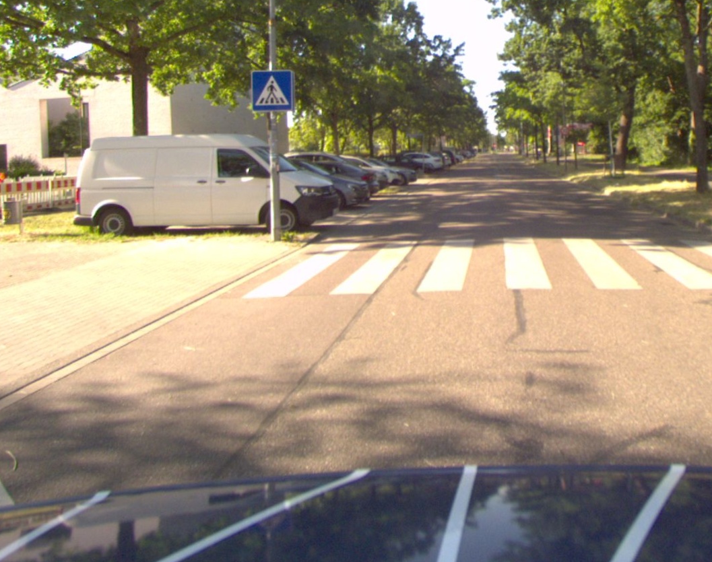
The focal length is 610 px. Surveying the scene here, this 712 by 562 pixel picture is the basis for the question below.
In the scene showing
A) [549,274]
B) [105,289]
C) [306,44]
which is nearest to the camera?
[549,274]

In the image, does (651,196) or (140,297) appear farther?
(651,196)

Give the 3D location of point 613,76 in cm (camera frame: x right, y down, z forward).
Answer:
(1210, -940, 2596)

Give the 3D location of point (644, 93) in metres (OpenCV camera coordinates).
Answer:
(18.82, -11.95, 35.95)

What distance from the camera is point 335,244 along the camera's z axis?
12.2m

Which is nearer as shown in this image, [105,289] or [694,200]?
[105,289]

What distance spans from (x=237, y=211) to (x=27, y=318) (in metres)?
5.34

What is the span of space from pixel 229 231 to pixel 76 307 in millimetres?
4994

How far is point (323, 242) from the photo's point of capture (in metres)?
12.5

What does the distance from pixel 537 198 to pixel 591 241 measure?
993 centimetres

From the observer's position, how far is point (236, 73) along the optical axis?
87.2ft

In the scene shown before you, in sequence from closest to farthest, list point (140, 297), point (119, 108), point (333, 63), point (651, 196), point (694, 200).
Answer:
point (140, 297), point (694, 200), point (651, 196), point (333, 63), point (119, 108)

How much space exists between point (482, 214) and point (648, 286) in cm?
864

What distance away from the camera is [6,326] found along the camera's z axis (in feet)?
25.0

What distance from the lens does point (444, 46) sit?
5872cm

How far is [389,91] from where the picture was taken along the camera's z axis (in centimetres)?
3861

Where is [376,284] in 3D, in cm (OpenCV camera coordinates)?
(34, 2, 823)

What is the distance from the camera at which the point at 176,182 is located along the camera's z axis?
1306cm

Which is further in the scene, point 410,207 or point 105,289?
point 410,207

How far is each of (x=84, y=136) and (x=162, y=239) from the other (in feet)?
127

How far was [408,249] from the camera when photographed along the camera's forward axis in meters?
10.9

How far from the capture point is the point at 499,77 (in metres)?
61.4

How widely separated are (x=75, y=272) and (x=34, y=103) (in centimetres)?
4408
